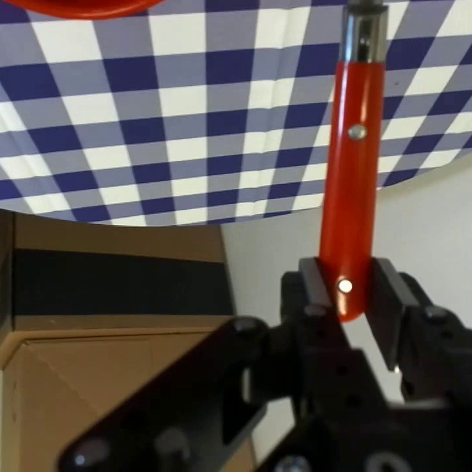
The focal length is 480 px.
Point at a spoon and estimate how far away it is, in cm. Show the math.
Position in the image: (349, 162)
Edge pixels: (328, 157), (378, 162)
Size in pixels = √((378 - 328)² + (162 - 157)²) = 50 px
Actual size ≈ 1.6 cm
Distance = focal length × actual size / size in pixels = 480 × 1.6 / 50 = 15.4 cm
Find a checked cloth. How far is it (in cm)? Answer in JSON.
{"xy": [98, 109], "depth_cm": 46.0}
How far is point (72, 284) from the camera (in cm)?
107.1
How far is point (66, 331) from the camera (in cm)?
102.7
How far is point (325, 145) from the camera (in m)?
0.590
